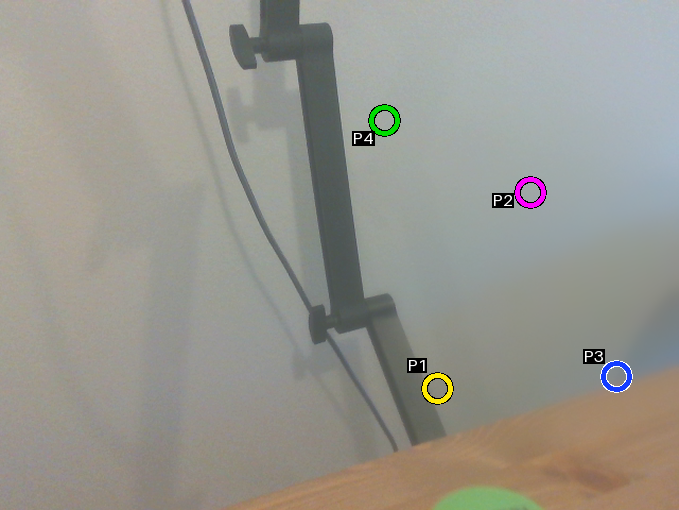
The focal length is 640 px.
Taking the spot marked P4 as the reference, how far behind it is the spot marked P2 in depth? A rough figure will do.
112 millimetres
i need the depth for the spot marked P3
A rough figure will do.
1001 millimetres
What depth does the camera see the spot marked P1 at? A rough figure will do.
871 millimetres
